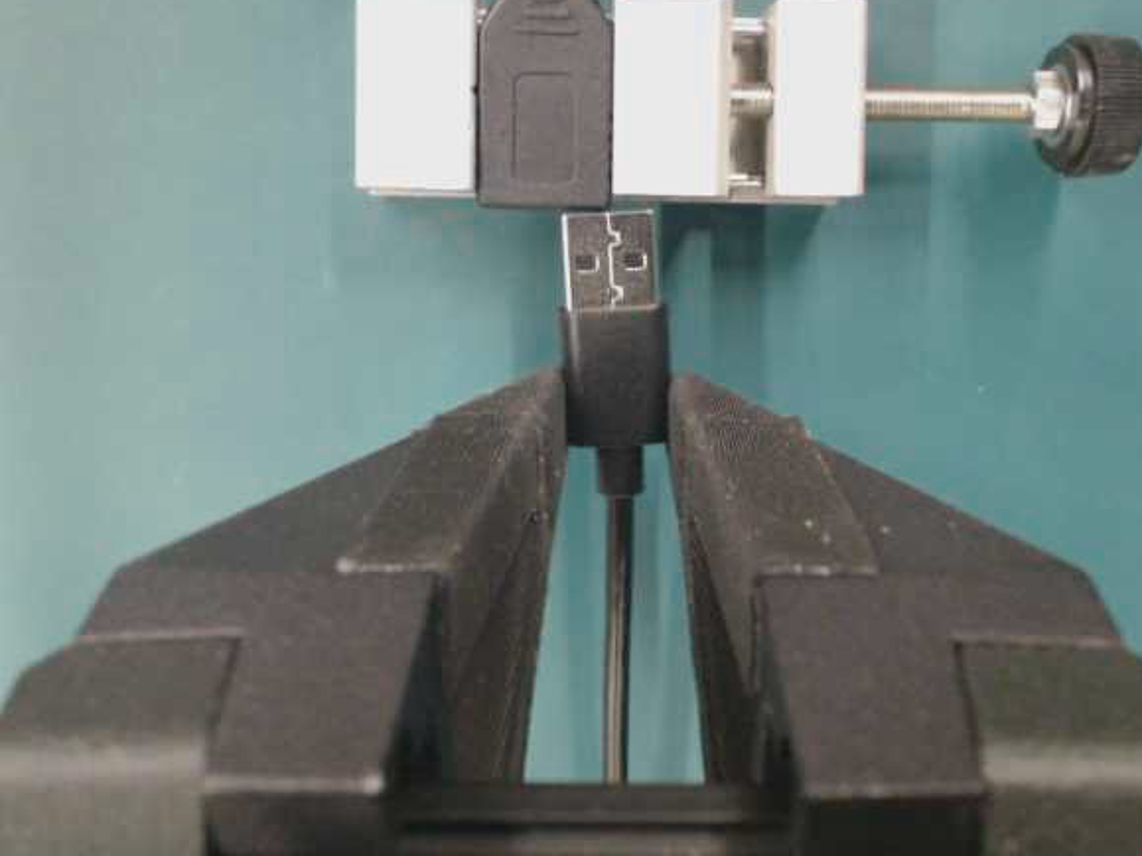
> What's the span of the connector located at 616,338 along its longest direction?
3 cm
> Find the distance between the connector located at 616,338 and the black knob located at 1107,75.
7 cm
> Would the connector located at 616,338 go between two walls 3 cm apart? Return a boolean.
true
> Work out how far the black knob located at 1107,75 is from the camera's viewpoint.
15 cm
